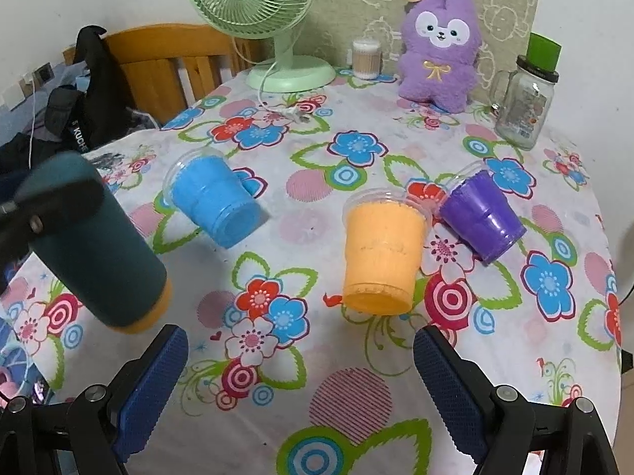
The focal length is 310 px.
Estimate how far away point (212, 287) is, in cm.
26.9
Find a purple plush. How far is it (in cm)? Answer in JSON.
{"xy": [441, 47], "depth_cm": 38.1}
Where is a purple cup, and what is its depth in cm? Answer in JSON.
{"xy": [483, 215], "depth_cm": 23.9}
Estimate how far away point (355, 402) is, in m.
0.202
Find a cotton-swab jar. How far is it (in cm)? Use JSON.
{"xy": [365, 58], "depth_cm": 50.0}
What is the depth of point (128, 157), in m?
0.417
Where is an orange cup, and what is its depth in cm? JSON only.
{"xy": [383, 253], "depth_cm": 21.3}
